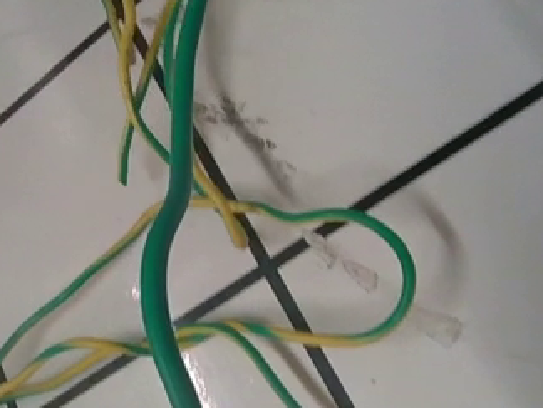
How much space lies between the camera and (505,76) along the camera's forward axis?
0.173 m

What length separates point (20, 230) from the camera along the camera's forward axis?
0.218m

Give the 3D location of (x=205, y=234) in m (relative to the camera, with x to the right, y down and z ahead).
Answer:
(-0.020, 0.009, 0.193)

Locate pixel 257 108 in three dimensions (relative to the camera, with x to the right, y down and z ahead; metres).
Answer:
(-0.005, -0.027, 0.195)

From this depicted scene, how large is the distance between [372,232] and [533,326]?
0.043 m

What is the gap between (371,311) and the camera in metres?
0.173

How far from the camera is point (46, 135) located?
22.1cm

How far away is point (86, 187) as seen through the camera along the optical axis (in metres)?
0.211

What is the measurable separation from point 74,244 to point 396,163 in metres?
0.103

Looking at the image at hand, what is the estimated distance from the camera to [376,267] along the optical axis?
0.574 feet

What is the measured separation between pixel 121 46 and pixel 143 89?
0.059 feet

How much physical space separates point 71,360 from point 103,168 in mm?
62

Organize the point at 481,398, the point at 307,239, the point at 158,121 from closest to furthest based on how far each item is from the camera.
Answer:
1. the point at 481,398
2. the point at 307,239
3. the point at 158,121

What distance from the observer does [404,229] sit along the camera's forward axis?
17.4cm

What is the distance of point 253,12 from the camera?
201 mm

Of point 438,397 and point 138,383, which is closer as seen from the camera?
point 438,397

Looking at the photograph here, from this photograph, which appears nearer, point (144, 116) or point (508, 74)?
point (508, 74)

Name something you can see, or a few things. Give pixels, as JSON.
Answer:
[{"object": "single green cable", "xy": [156, 259]}]
